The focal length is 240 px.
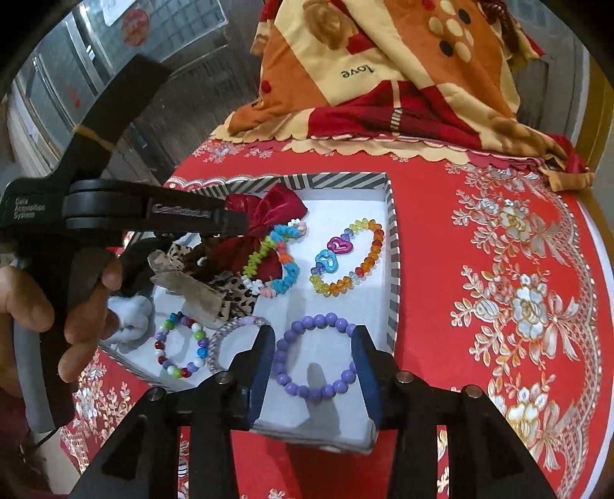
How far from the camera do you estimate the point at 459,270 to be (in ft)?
0.592

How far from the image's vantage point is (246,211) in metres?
0.230

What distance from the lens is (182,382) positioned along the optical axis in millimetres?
176

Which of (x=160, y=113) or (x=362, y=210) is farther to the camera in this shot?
(x=160, y=113)

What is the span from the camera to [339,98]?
0.331 metres

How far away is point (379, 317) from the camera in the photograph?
0.173 meters

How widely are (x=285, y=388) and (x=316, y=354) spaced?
3.4 cm

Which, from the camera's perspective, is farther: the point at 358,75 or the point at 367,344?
the point at 358,75

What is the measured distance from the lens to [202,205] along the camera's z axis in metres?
0.107

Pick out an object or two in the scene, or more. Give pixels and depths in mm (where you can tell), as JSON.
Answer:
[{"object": "striped box", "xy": [394, 245], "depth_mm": 169}, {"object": "multicoloured bead bracelet", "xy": [180, 345]}, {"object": "purple bead bracelet", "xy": [315, 357]}, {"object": "clear coil band", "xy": [219, 337]}]

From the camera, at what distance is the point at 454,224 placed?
0.205m

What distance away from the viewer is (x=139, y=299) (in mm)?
211

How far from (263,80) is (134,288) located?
1.413 feet

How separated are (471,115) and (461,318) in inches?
12.37

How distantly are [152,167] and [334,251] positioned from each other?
1.191m

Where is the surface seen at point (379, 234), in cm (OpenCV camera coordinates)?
(6.3, -3.4, 20.5)

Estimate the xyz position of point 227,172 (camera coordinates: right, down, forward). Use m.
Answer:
(-0.132, -0.160, 0.342)

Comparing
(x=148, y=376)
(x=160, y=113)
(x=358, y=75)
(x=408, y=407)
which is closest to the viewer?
(x=408, y=407)
